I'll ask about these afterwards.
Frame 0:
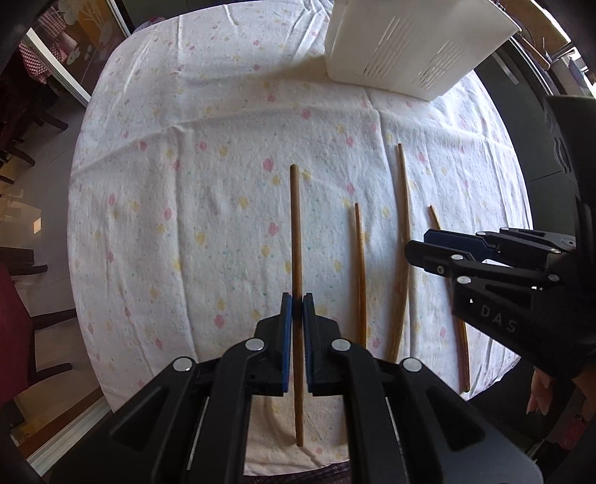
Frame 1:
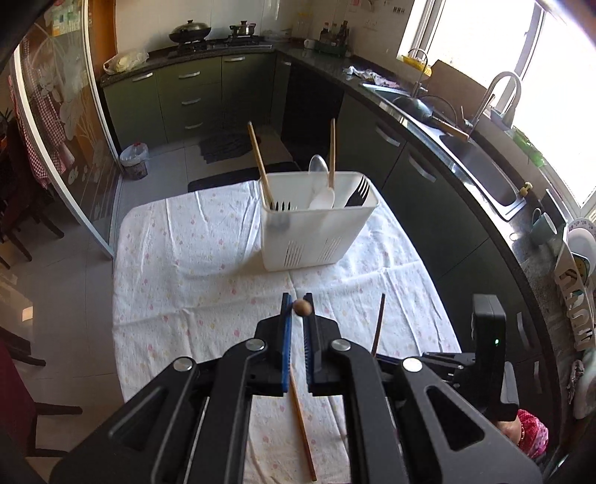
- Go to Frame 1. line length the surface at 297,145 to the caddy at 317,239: 1.331 m
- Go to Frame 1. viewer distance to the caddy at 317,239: 0.310 m
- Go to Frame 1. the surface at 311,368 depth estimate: 0.074 m
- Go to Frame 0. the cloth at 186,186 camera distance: 0.162 m
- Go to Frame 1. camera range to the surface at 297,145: 1.461 m
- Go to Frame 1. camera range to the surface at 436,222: 0.642 m
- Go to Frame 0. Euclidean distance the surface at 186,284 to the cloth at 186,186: 0.076 m
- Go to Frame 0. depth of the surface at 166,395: 0.053 m
